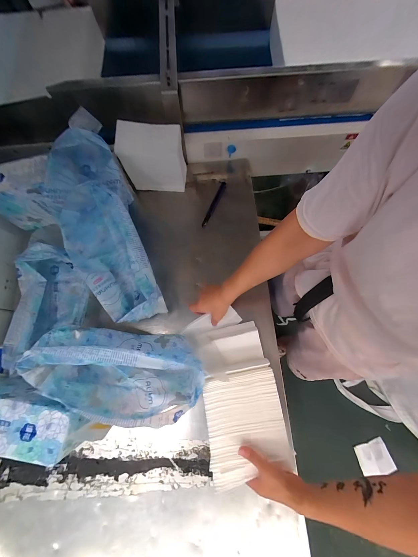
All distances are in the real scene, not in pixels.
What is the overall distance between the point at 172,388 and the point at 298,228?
1.292ft

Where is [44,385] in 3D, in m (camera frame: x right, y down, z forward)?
(-0.313, 0.204, 0.427)

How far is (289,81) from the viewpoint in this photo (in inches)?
22.70

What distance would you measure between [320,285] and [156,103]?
570 mm

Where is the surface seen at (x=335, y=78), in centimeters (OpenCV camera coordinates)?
(34.0, -53.6, 59.9)

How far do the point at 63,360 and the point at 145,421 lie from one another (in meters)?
0.199

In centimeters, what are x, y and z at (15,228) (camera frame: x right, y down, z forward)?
(-55.5, -14.3, 64.2)

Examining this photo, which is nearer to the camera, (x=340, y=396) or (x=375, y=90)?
(x=375, y=90)

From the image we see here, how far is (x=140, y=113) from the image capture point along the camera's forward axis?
58.0 cm

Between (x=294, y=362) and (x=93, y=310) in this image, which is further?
(x=294, y=362)

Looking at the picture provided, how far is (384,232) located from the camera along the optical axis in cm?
22.8

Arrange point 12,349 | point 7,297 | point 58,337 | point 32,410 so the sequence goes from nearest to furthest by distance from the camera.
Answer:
point 32,410 < point 58,337 < point 12,349 < point 7,297

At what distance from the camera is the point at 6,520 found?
493 millimetres

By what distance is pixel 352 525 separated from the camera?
1.030ft

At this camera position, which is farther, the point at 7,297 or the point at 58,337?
the point at 7,297

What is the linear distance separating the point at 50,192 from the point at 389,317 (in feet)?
2.172

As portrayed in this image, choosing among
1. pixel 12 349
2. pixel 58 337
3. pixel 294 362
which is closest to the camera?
pixel 58 337

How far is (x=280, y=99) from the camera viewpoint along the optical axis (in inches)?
24.83

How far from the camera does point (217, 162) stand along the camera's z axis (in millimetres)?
730

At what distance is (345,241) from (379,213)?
0.095 m

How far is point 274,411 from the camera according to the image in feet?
1.505

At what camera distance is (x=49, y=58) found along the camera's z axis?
0.659 metres

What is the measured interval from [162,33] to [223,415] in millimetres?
844
